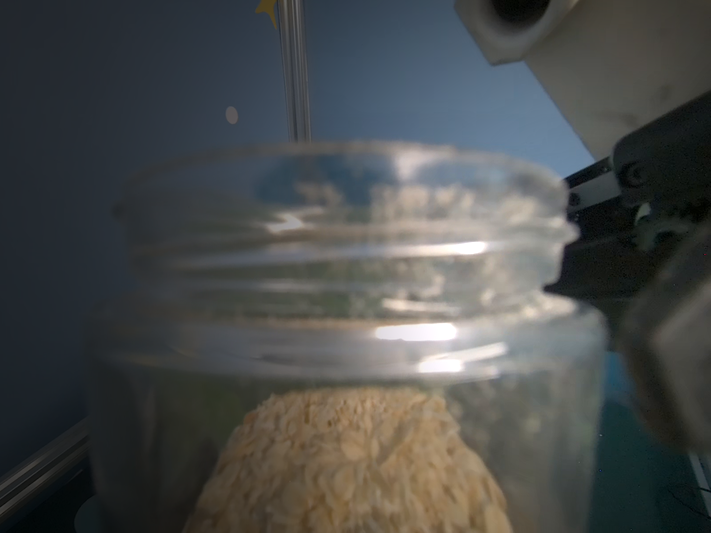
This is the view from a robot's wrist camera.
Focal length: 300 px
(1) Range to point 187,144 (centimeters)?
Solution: 41.9 cm
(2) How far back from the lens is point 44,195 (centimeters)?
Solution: 29.1 cm
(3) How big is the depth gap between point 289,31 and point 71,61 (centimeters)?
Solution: 23.2 cm
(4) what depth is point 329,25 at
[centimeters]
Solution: 53.2 cm
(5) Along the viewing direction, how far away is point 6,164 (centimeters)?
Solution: 26.3 cm
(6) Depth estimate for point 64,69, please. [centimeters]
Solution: 29.0 cm
